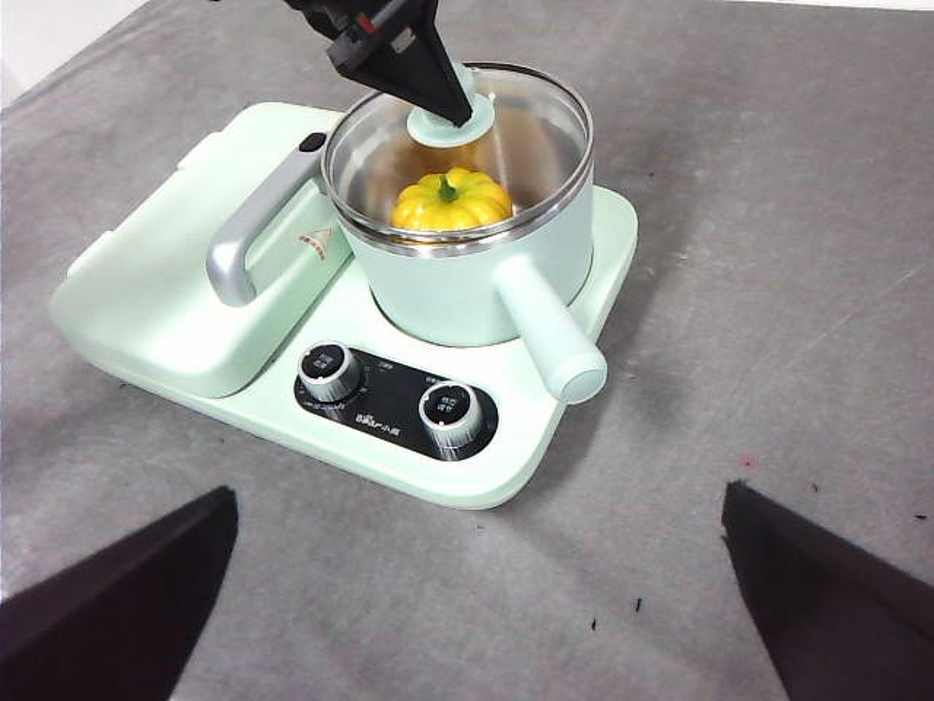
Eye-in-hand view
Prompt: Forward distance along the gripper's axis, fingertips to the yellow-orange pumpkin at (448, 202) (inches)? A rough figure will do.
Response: around 12in

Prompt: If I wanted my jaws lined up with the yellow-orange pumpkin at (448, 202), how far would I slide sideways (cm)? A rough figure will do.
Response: left by 2cm

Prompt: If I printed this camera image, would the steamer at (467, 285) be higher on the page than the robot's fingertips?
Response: yes

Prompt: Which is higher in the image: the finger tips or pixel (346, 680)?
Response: the finger tips

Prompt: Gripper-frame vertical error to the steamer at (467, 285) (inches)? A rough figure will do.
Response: down by 1in

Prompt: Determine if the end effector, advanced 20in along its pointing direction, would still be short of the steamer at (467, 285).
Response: no

